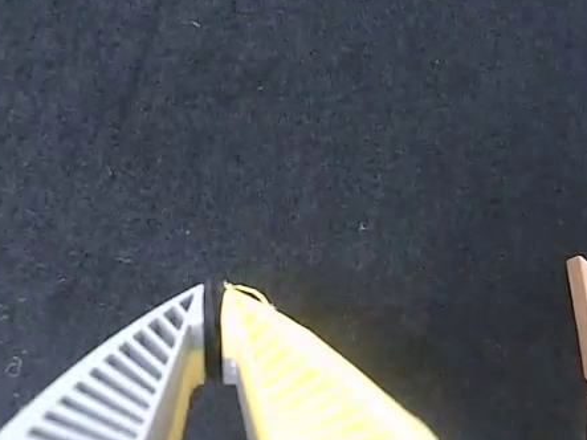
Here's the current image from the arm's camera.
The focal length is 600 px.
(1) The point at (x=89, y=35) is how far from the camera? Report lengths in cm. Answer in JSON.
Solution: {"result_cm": 18.7}
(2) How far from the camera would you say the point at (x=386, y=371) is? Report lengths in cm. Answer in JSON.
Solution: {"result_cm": 16.9}
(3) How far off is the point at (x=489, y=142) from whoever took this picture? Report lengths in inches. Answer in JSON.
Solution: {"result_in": 7.8}
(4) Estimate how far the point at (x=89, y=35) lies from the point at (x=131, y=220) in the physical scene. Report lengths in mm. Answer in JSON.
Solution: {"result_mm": 64}
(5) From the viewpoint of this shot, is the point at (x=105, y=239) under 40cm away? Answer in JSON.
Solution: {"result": true}
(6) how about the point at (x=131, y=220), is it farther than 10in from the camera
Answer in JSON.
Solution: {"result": false}
